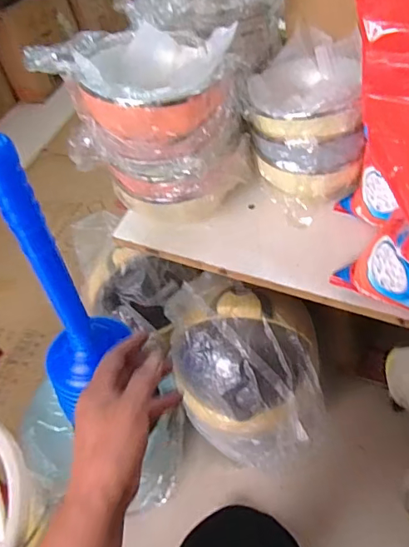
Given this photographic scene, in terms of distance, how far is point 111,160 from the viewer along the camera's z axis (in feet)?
1.771

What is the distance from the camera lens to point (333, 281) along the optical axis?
1.881 ft

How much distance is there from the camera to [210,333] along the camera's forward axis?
660 millimetres

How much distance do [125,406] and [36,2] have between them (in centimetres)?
155.6

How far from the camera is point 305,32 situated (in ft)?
1.982

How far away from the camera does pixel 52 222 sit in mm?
1296

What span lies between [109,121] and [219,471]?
0.666m

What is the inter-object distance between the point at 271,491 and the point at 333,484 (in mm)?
114

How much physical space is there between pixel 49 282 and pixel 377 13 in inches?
16.61

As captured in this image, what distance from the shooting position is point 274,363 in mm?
650

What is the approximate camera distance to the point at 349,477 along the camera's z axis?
847 millimetres

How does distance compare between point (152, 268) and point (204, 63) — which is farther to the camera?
point (152, 268)

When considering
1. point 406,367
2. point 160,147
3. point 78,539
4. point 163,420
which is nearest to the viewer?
point 78,539

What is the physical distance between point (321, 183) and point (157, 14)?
11.41 inches

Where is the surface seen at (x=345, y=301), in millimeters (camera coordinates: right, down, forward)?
(174, 34, 568)

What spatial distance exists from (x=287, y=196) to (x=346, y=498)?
56.2cm

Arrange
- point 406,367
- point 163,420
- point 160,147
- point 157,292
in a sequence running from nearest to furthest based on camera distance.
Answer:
point 406,367 → point 160,147 → point 163,420 → point 157,292

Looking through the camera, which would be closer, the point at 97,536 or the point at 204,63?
the point at 97,536

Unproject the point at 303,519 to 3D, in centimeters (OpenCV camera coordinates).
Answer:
(17.7, 43.5, 83.9)

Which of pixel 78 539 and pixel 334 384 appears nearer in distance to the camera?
pixel 78 539

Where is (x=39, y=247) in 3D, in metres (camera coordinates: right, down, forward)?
(-0.151, -0.025, 0.450)

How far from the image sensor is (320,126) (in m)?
0.533

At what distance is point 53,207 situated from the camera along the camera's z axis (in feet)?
4.257
